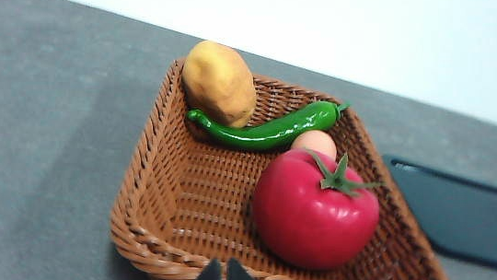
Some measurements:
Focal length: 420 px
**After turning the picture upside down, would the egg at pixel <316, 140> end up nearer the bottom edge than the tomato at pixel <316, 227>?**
Yes.

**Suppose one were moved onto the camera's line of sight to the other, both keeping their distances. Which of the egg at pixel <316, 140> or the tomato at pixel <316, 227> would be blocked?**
The egg.

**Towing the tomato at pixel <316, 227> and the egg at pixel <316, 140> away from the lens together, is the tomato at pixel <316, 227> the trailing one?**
Yes.

